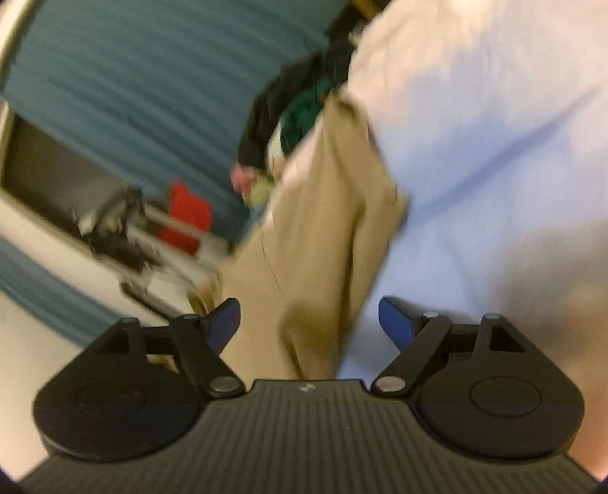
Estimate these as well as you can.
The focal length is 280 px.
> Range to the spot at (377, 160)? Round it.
8 in
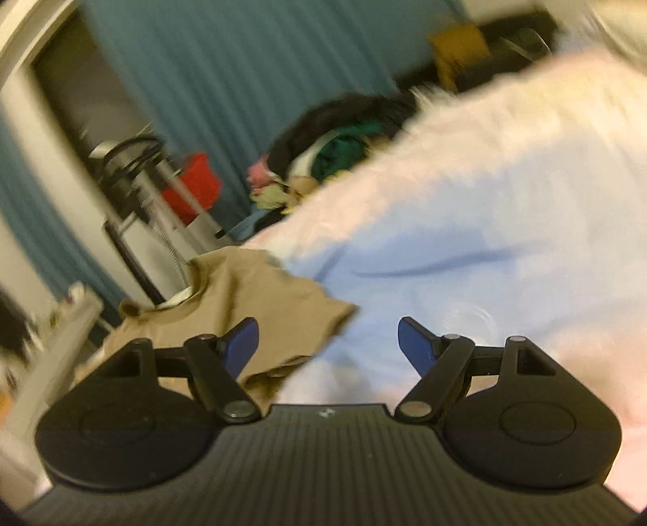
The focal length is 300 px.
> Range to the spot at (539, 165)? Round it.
10 in
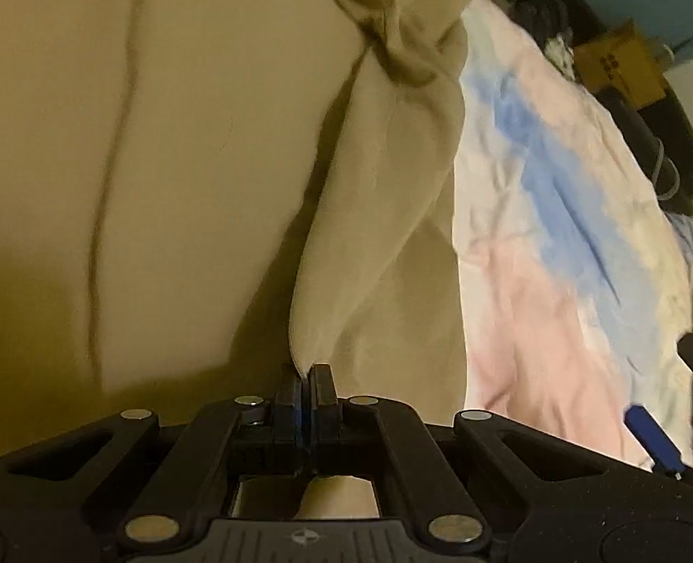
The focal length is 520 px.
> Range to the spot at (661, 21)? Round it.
61 in
